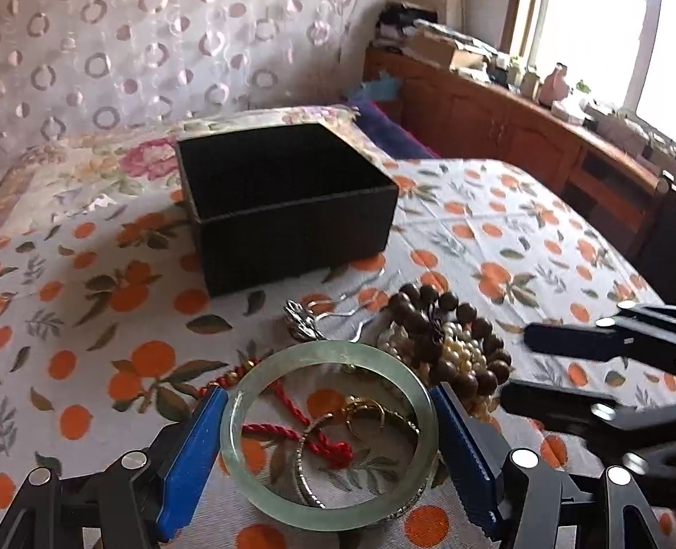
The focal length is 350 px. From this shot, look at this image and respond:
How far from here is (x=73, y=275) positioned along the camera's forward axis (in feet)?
0.679

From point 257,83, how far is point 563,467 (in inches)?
85.53

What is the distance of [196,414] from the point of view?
3.61 inches

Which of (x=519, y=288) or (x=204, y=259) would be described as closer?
(x=204, y=259)

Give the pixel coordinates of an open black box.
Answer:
(285, 196)

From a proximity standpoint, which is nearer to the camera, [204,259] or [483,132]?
[204,259]

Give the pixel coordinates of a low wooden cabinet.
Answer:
[531, 138]

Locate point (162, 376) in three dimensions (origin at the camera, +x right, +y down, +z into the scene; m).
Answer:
(-0.093, 0.053, 0.164)

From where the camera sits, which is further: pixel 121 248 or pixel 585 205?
pixel 585 205

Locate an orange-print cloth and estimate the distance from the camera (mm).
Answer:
(44, 345), 162 mm

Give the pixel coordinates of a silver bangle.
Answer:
(307, 491)

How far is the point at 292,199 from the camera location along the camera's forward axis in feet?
0.943

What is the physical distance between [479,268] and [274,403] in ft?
0.607

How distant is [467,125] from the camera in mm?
1493

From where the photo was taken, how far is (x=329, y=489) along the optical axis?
135 millimetres

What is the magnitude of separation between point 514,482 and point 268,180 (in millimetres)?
284

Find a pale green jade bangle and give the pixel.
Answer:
(273, 500)

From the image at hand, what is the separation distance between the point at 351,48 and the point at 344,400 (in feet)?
7.475

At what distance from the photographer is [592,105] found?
3.882ft

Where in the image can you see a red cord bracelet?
[296,419]

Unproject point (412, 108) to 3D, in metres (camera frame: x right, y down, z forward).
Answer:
(0.414, -0.926, 1.781)

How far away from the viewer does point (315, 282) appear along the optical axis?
0.228 metres

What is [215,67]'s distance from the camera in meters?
1.650
